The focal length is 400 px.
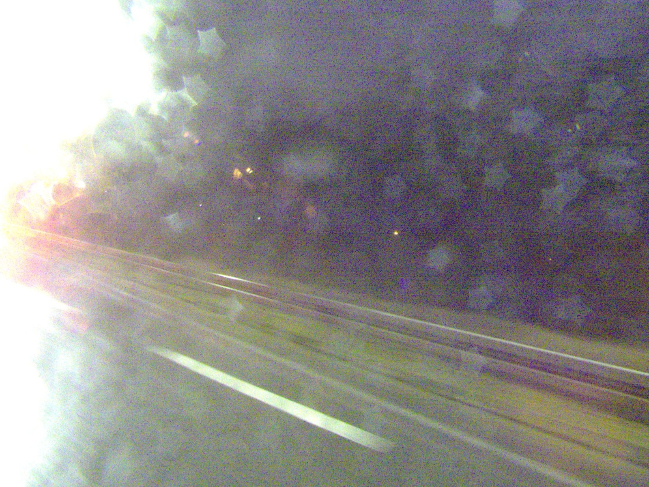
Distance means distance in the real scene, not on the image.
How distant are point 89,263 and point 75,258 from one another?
1.64 meters

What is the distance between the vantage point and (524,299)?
1307 cm

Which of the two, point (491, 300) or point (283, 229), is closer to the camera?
point (491, 300)

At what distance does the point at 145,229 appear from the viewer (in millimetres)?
25702

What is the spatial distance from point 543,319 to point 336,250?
35.9 feet

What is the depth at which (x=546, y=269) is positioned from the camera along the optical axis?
1308cm

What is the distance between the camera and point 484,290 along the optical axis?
47.9ft

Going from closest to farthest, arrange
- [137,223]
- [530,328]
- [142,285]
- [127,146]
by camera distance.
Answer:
[142,285] < [530,328] < [137,223] < [127,146]

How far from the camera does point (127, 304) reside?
8.63 metres

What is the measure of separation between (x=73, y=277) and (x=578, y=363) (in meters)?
12.5

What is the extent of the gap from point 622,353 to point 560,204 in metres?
7.49

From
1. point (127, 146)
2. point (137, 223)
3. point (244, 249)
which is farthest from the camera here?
point (127, 146)

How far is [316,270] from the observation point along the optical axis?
19.8 m

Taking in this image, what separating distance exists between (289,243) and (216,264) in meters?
4.14

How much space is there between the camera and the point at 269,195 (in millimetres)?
23655

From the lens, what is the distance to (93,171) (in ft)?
64.4

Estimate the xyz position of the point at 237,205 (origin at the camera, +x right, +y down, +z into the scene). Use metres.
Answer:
(-4.80, -2.01, 22.34)

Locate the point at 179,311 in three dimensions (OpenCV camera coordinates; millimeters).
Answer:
(-2756, 1240, 7698)

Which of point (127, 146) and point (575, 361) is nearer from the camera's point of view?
point (575, 361)

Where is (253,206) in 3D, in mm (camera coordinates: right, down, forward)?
(-3706, -1859, 21126)

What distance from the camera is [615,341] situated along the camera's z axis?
10.4m

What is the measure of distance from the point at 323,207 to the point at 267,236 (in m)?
4.75

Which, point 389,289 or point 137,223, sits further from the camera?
point 137,223
